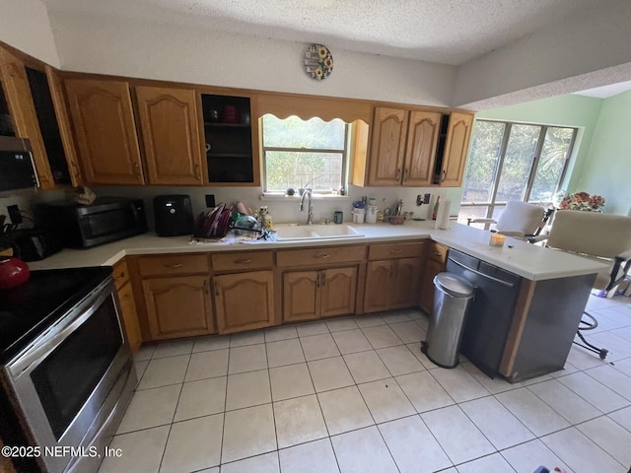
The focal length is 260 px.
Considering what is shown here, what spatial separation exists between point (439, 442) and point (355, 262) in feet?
4.43

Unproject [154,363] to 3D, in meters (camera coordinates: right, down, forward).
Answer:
(-1.25, 0.99, 1.99)

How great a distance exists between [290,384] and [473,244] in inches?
71.2

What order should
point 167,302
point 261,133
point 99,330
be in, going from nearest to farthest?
1. point 99,330
2. point 167,302
3. point 261,133

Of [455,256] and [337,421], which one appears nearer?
[337,421]

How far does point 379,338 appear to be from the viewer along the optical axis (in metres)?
2.34

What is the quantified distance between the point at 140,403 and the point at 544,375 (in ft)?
9.54

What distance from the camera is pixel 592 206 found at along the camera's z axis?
11.8 feet

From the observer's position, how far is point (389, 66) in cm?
242

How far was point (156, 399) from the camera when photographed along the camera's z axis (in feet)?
5.55

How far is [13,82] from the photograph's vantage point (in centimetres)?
145

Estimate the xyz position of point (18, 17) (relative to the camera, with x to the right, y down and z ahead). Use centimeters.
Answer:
(-176, -130, 152)

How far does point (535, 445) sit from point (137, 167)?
3.22 meters

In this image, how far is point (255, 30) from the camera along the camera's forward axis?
1991 millimetres

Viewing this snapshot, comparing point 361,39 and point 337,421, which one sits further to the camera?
point 361,39

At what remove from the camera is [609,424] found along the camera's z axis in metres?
1.60

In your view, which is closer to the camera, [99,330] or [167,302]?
[99,330]

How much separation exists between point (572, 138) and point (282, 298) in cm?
505

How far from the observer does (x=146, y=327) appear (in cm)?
204

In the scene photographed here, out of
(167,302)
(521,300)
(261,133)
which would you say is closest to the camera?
(521,300)

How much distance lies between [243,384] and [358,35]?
2796 millimetres

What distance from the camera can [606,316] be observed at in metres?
2.78

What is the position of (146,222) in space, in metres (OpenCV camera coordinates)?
(-1.47, -0.12, 2.22)
